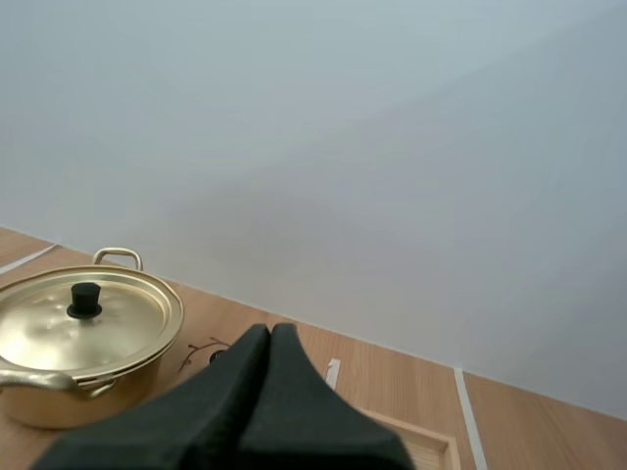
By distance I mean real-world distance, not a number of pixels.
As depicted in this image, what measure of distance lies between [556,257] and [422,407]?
236 millimetres

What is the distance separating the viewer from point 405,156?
0.436 m

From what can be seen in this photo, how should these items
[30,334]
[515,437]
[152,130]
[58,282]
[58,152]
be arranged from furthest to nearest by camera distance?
[58,152], [152,130], [515,437], [58,282], [30,334]

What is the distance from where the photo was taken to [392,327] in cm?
51.2

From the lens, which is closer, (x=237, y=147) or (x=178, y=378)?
(x=178, y=378)

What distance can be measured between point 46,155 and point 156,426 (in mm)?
606

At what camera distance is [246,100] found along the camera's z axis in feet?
1.468

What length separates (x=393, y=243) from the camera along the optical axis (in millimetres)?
473

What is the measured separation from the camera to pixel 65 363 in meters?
0.286

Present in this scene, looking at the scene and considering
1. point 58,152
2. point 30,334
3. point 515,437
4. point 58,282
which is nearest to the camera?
point 30,334

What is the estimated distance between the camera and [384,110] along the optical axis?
423 mm

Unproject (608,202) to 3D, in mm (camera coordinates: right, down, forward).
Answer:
(321, -40, 412)

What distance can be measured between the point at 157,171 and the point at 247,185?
4.96 inches

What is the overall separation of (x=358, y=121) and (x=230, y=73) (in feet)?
0.522

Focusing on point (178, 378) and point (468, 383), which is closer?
point (178, 378)

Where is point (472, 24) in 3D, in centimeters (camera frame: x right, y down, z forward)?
(15.9, -21.7, 38.1)

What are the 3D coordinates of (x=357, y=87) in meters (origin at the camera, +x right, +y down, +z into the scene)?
(0.046, -0.168, 0.420)

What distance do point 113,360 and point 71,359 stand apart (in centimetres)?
2.9

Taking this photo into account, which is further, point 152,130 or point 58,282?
point 152,130

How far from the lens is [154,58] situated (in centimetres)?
45.1

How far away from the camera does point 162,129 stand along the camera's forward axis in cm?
48.0

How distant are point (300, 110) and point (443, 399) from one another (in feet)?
1.253

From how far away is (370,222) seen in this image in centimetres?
47.0
